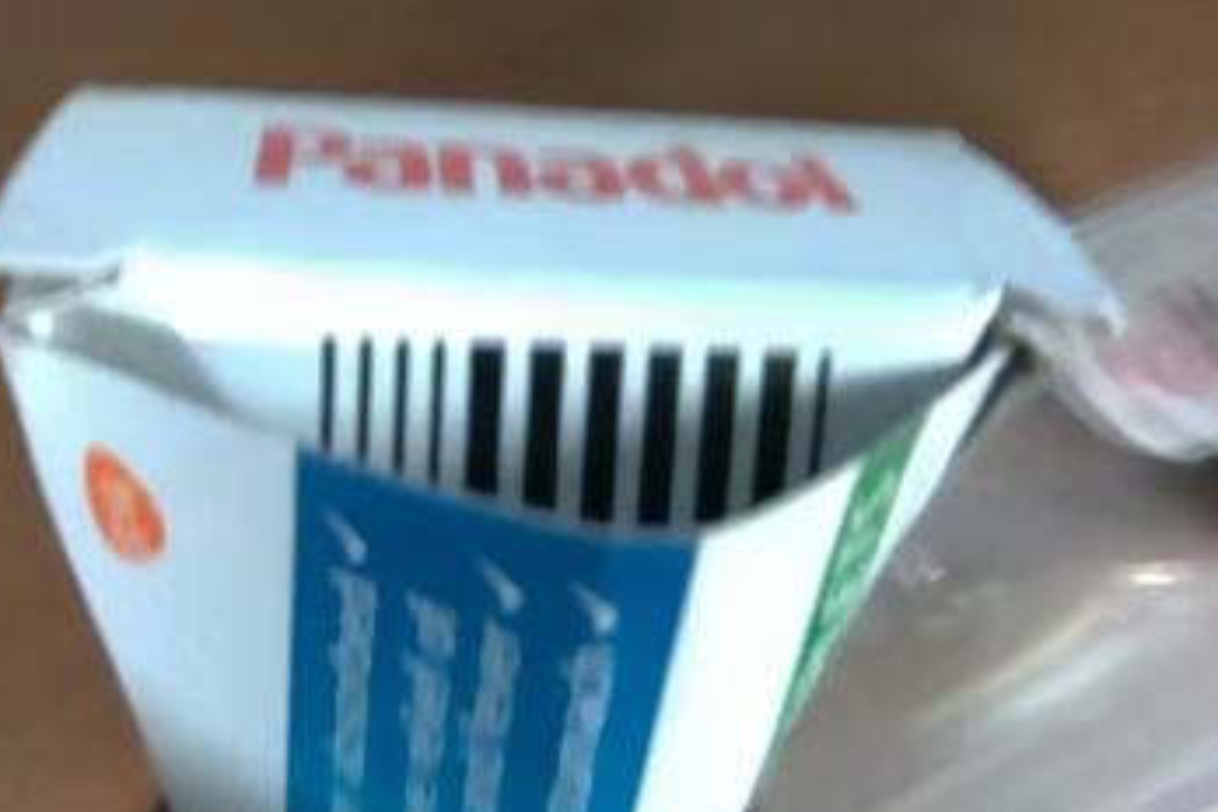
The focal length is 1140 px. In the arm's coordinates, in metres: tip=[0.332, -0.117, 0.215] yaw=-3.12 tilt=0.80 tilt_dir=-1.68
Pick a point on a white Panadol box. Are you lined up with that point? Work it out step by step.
White Panadol box: at (505, 383)
Where the gripper would land if it went straight down: (449, 748)
Offset right in the image ≈ -0.004 m
Offset up in the image ≈ 0.019 m
Image right, in the arm's axes = (cos(yaw), sin(yaw)) = (cos(-3.12), sin(-3.12)) = (-1.000, -0.022)
Image up, in the arm's axes = (-sin(yaw), cos(yaw)) = (0.022, -1.000)
Move = offset right × image right + offset up × image up = -0.004 × (-1.000, -0.022) + 0.019 × (0.022, -1.000) = (0.004, -0.019) m
Target = tip + move = (0.332, -0.117) + (0.004, -0.019) = (0.336, -0.136) m
Length of the move = √(0.004² + (-0.019)²) = 0.019 m
Lined up (within 0.02 m)? 0.019 < 0.02, so yes
